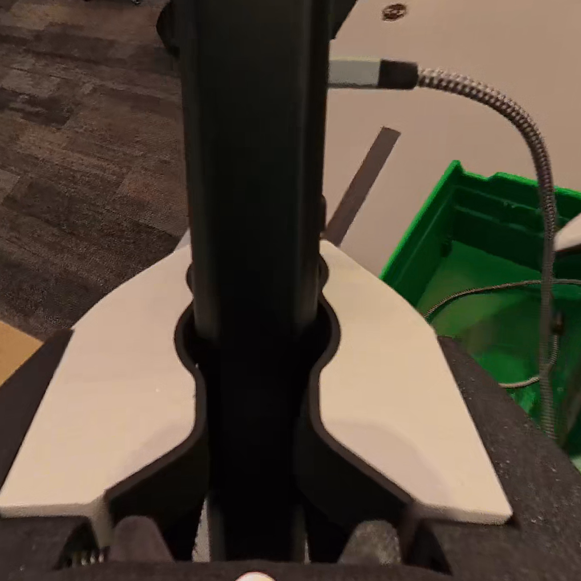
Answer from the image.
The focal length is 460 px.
Prompt: Can you tell me which is farther away, the green bin at [477, 207] or the black USB hub at [249, 112]?
A. the black USB hub
B. the green bin
Response: B

Prompt: Compute the depth of the surface at [413, 517] in camera coordinates.
A. 166 mm
B. 40 mm
C. 103 mm
D. 64 mm
Response: D

Prompt: distance camera the surface at [72, 300]
A. 1455 mm
B. 894 mm
Response: A

Prompt: I'm checking: the surface at [460, 533] further than 140 mm from the camera?
A. Yes
B. No
Response: B

Prompt: I'd like the distance from the camera to the surface at [132, 426].
A. 265 mm
B. 138 mm
C. 72 mm
Response: C

Prompt: How far into the scene is the surface at [187, 42], counting from the camera?
A. 207 mm
B. 34 mm
C. 114 mm
D. 62 mm
Response: D

Prompt: Depth of the surface at [153, 10] from the viewer?
A. 1396 mm
B. 1994 mm
C. 977 mm
Response: B

Prompt: What's the depth to the surface at [147, 70]?
A. 179 mm
B. 388 mm
C. 843 mm
D. 1832 mm
Response: D

